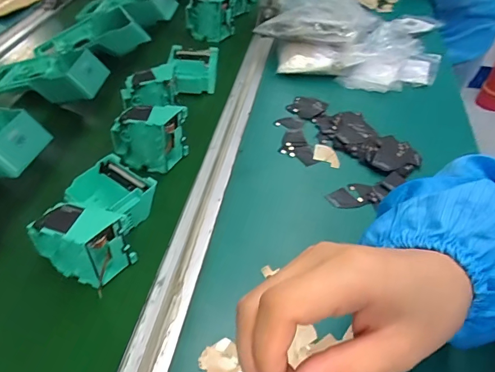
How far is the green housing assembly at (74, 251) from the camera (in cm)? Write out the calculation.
Edge pixels: (57, 203), (115, 277)
True span ≈ 8.5 cm
Apparent span = √((115 − 57)² + (277 − 203)²) = 94 px
Focal length ≈ 380 px
Distance from the camera = focal length × true span / apparent span = 380 × 8.5 / 94 = 34.4 cm
